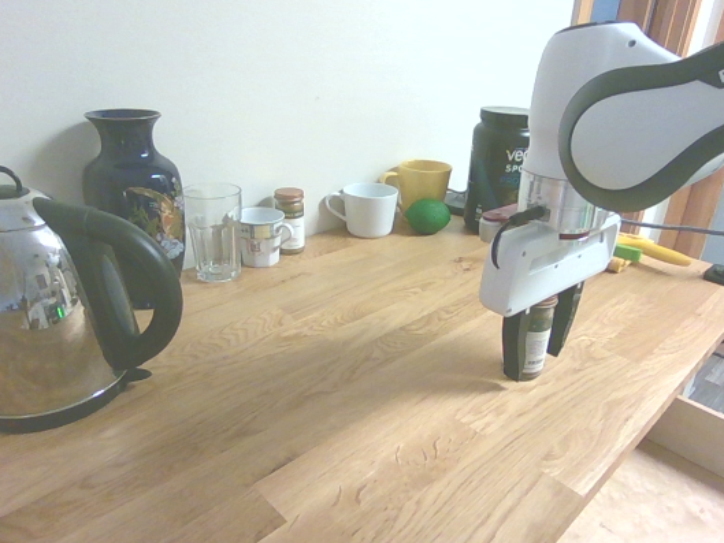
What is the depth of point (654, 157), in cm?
35.1
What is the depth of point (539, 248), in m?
0.503
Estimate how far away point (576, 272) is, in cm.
56.9
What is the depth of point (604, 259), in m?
0.602
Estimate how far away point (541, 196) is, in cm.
50.4
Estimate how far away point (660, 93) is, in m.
0.342
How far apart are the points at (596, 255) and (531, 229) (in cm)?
12.5
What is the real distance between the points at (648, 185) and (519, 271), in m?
0.152
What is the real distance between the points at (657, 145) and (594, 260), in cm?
25.6
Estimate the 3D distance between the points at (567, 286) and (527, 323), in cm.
8.9
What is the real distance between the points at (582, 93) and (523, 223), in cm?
14.1
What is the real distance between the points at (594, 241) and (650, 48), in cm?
20.6
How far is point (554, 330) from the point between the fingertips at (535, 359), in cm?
4.6
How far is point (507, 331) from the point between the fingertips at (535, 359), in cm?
7.8
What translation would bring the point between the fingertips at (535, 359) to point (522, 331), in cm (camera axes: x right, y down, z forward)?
-3.3, -3.8, -6.6
